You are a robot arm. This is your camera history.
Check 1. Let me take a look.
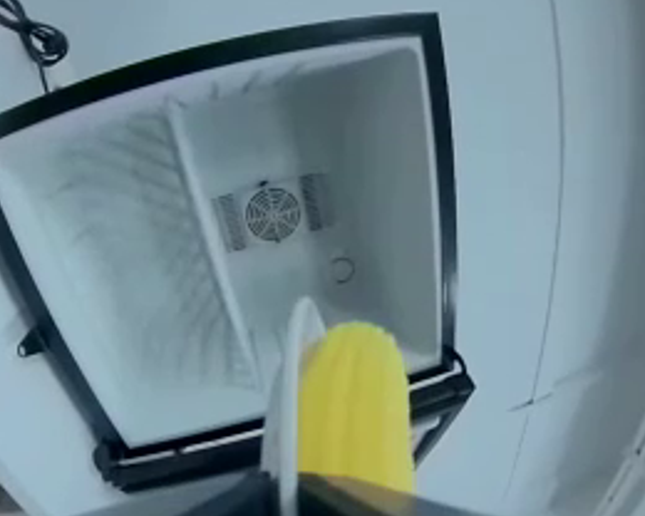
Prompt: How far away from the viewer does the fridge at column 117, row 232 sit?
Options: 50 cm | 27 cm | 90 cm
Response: 50 cm

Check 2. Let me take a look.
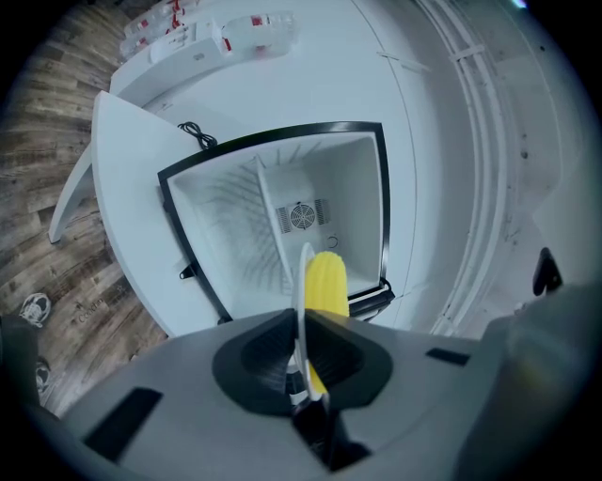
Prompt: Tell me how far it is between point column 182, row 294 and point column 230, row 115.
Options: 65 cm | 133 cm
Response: 65 cm

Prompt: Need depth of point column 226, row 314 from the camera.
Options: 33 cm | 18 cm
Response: 33 cm

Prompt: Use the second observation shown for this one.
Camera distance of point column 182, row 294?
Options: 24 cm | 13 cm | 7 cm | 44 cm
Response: 24 cm

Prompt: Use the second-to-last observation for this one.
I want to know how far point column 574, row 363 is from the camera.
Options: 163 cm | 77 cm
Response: 163 cm

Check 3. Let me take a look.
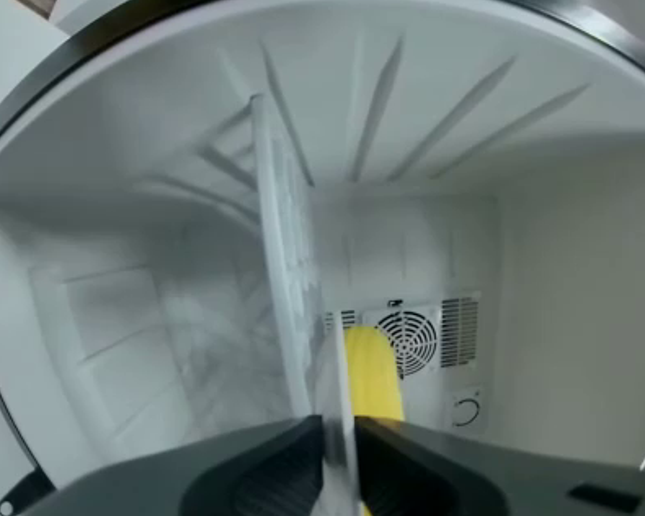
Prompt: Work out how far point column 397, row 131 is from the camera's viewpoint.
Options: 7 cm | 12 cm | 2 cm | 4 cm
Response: 12 cm

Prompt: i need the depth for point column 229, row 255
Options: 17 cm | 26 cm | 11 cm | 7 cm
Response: 26 cm

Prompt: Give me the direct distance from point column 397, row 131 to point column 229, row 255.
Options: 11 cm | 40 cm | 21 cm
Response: 21 cm

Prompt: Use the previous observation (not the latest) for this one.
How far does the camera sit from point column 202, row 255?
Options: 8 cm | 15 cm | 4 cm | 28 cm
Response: 28 cm

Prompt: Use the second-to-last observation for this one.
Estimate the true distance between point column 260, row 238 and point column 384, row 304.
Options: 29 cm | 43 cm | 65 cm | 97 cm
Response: 43 cm

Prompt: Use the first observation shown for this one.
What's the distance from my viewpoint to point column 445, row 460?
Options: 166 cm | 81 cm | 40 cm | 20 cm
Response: 166 cm

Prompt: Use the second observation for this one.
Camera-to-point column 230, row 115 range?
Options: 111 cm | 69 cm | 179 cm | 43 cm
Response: 43 cm

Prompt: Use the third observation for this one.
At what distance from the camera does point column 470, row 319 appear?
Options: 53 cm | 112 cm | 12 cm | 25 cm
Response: 25 cm

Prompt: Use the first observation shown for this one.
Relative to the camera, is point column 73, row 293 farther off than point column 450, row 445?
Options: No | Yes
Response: No

